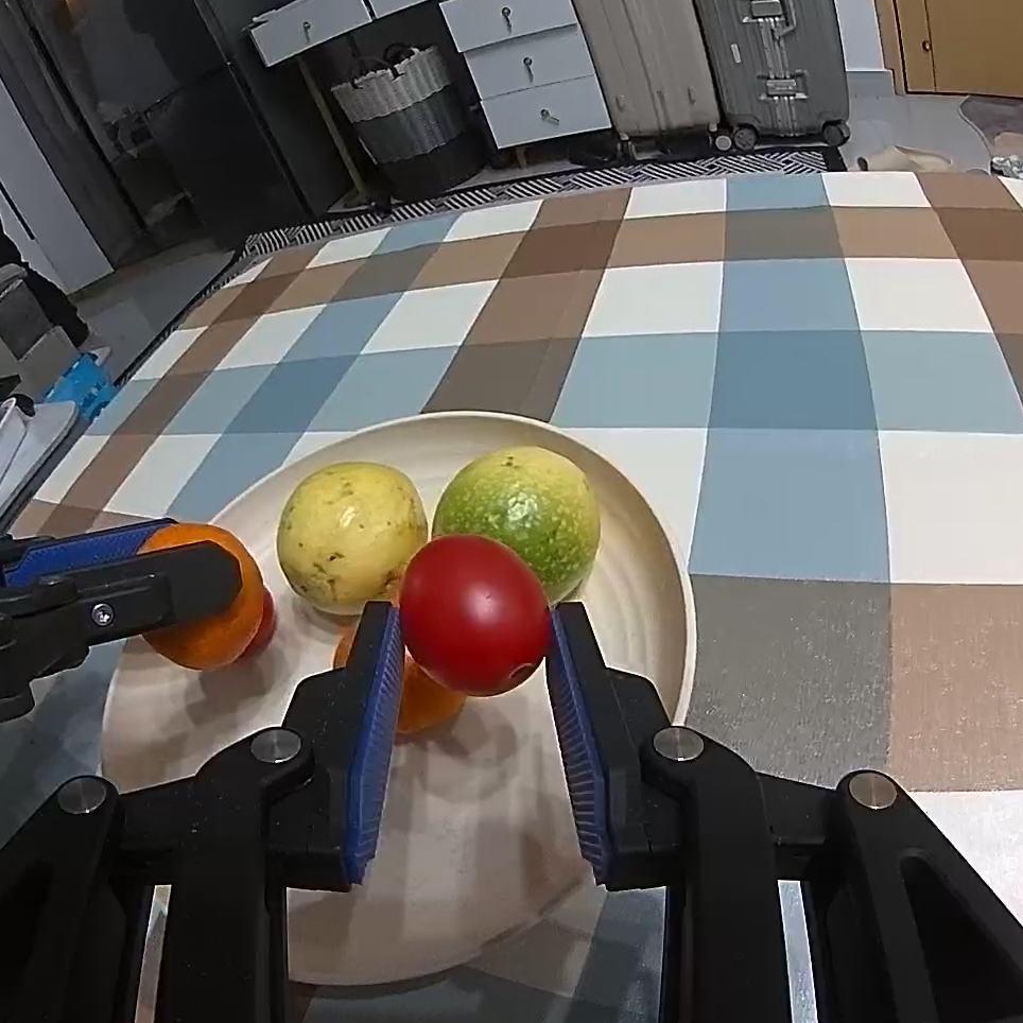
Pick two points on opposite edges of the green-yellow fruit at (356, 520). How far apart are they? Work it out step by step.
Actual span: about 5.1 cm
Endpoints: (307, 600), (389, 467)
Span in pixels = sqrt((389 - 307)^2 + (600 - 467)^2) = 156 px
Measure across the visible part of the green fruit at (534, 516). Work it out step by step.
Actual span: about 4.5 cm
Endpoints: (459, 473), (595, 551)
Span in pixels = sqrt((595 - 459)^2 + (551 - 473)^2) = 157 px
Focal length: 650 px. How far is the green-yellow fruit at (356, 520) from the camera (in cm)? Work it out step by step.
Depth = focal length * actual span / span in pixels = 650 * 5.1 / 156 = 21.2 cm
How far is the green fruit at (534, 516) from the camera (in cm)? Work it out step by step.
Depth = focal length * actual span / span in pixels = 650 * 4.5 / 157 = 18.6 cm
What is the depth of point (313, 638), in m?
0.223
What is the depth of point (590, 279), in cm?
34.5
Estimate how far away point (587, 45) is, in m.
1.575
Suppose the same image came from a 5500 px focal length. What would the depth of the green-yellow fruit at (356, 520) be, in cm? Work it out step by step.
Depth = focal length * actual span / span in pixels = 5500 * 5.1 / 156 = 179.8 cm
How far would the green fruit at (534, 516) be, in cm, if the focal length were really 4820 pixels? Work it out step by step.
Depth = focal length * actual span / span in pixels = 4820 * 4.5 / 157 = 138.2 cm
